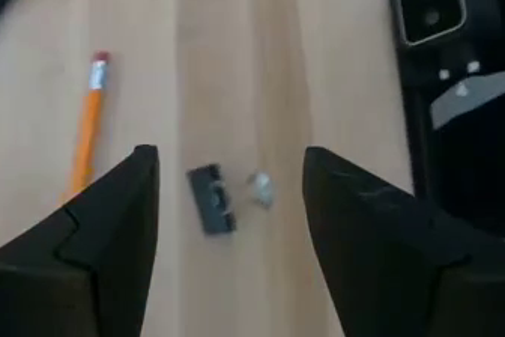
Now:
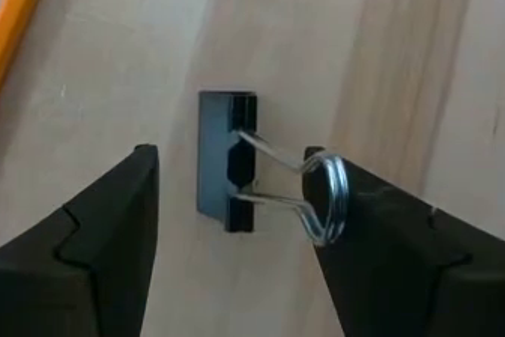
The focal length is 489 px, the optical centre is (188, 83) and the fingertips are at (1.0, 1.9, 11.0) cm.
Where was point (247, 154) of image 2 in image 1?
[223, 194]
